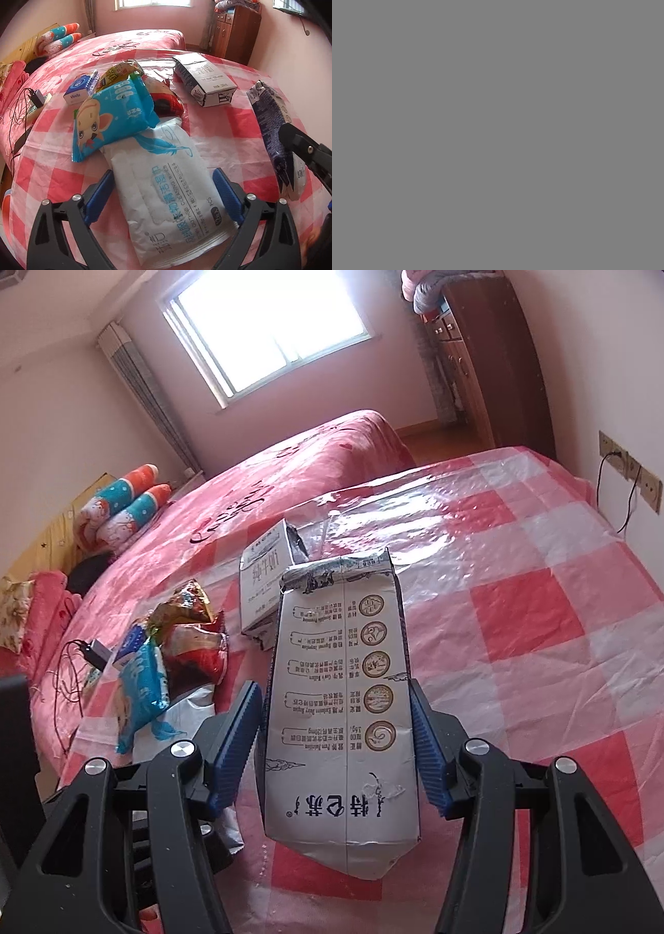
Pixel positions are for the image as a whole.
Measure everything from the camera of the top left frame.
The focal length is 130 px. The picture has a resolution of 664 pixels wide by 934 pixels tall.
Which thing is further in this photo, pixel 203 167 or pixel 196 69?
pixel 196 69

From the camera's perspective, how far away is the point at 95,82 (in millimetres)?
199

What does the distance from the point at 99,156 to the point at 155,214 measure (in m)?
0.089

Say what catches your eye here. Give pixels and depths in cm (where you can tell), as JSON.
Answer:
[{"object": "flat white wipes pack", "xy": [166, 197], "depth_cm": 8.6}, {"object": "soft blue tissue packet", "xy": [112, 116], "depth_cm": 10.9}, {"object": "desk", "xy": [52, 132]}, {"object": "yellow foil wrapper", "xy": [120, 72], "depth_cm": 16.7}, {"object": "crushed grey-and-white milk carton", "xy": [204, 78], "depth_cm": 16.1}, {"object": "crinkled red snack bag", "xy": [168, 101], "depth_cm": 14.5}]

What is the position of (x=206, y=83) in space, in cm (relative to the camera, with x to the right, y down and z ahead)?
(5.7, -6.9, 15.5)

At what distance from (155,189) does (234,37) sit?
4.990 ft

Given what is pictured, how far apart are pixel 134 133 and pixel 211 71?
15.0 centimetres

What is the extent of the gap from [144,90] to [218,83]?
10.4cm

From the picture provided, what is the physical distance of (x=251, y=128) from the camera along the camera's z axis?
0.149 metres

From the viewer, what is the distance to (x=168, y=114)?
0.149m

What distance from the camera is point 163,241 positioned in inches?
2.71

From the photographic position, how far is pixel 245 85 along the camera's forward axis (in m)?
0.214

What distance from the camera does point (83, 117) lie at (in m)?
0.115

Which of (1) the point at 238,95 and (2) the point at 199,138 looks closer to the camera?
(2) the point at 199,138

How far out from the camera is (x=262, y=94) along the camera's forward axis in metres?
0.106

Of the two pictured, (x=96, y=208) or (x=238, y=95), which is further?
(x=238, y=95)

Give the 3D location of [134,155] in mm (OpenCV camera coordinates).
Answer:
(-25, 17, 104)

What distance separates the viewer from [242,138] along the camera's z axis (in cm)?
14.0
